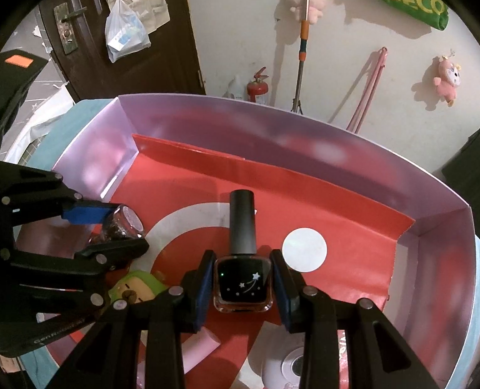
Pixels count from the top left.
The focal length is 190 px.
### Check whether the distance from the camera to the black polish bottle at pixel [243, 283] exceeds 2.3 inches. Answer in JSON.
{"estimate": true}

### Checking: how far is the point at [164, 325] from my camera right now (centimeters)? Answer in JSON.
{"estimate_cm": 5.2}

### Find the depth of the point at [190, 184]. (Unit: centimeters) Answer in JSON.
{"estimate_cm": 15.7}

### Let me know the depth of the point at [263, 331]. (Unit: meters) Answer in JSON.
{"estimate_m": 0.101}

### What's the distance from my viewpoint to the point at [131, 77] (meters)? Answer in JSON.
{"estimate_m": 0.685}

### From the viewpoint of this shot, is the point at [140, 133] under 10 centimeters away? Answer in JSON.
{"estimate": false}

